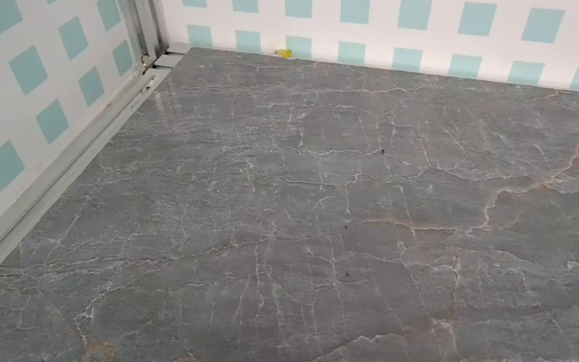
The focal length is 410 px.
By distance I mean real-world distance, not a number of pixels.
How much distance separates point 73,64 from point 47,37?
3.7 centimetres

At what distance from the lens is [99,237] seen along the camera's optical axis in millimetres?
270

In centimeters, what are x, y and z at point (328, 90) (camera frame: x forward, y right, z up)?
(38.1, 3.7, 7.9)

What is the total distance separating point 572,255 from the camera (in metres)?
0.245

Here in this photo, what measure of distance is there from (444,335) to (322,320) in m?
0.064

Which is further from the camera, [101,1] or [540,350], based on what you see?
[101,1]

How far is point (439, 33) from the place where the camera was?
0.411 metres

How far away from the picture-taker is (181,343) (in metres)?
0.218

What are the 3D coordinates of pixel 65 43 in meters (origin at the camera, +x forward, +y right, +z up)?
(0.389, -0.208, 0.121)

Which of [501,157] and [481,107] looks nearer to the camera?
[501,157]

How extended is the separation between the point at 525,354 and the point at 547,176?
0.140 metres

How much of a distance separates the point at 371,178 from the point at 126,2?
13.06 inches

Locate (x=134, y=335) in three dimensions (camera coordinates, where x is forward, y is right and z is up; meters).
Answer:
(0.222, -0.081, -0.076)

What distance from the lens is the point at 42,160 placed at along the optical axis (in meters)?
0.382

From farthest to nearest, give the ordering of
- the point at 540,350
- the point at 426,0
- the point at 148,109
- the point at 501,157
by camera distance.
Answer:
the point at 426,0, the point at 148,109, the point at 501,157, the point at 540,350

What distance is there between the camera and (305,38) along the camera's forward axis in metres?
0.452

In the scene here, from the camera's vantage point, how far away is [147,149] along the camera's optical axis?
1.082ft

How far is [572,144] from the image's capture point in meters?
0.316

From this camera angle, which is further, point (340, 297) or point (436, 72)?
point (436, 72)

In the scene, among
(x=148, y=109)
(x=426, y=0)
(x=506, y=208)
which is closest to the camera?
(x=506, y=208)

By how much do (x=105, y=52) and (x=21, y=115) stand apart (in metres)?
0.120

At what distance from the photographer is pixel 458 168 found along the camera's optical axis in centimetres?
30.2

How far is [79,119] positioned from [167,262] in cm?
23.7
